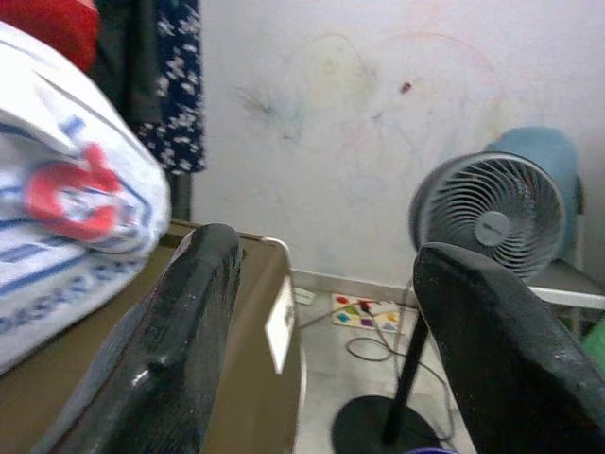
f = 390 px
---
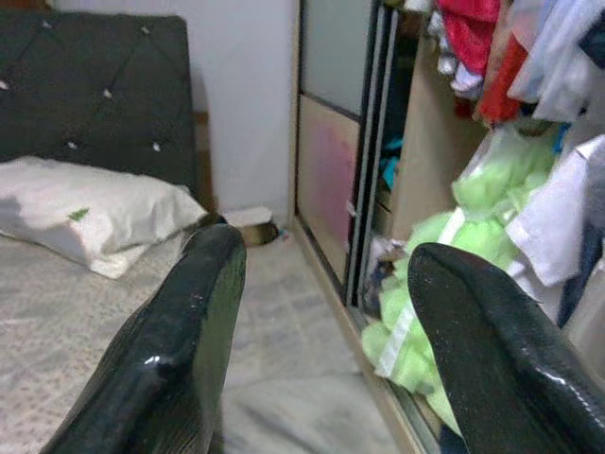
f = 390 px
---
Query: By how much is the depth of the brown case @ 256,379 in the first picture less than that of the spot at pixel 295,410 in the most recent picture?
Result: 67.6 centimeters.
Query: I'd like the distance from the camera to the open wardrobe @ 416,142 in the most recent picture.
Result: 102.4 centimeters.
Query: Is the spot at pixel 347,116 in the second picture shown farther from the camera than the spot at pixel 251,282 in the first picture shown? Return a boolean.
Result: True
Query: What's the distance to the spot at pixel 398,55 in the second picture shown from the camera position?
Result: 99.0 centimeters.
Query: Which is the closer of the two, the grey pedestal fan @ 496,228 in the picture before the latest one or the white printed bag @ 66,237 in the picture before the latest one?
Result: The white printed bag.
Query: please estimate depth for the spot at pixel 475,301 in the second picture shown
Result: 7.1 centimeters.
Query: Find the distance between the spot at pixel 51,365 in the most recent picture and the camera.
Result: 61.3 centimeters.
